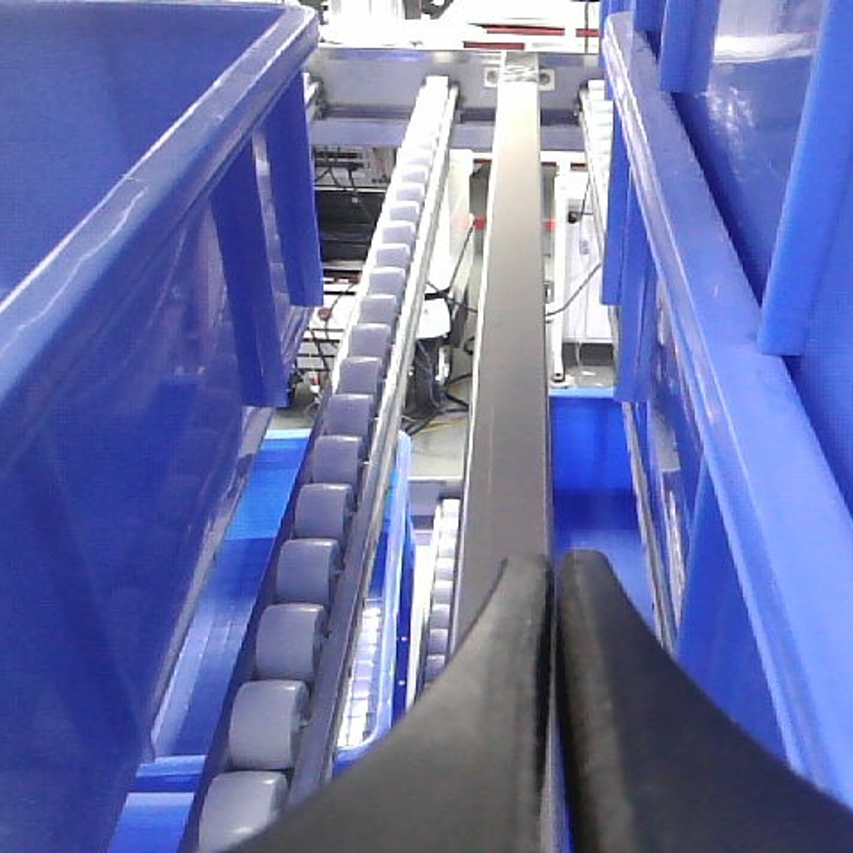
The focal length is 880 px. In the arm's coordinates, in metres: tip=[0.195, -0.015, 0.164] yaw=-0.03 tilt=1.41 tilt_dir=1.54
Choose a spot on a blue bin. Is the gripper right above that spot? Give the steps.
Blue bin: at (150, 230)
Where the gripper would land: (549, 643)
Offset right in the image ~ -0.108 m
Offset up in the image ~ 0.144 m
Image right, in the arm's axes = (cos(yaw), sin(yaw)) = (cos(-0.03), sin(-0.03)) = (1.000, -0.030)
Image up, in the arm's axes = (-sin(yaw), cos(yaw)) = (0.030, 1.000)
Move = offset right * image right + offset up * image up = -0.108 * (1.000, -0.030) + 0.144 * (0.030, 1.000) = (-0.104, 0.147) m
Target = tip + move = (0.195, -0.015) + (-0.104, 0.147) = (0.091, 0.132) m
Distance to move = sqrt((-0.104)**2 + 0.147**2) = 0.180 m
Lined up (within 0.02 m)? 0.180 >= 0.02, so no
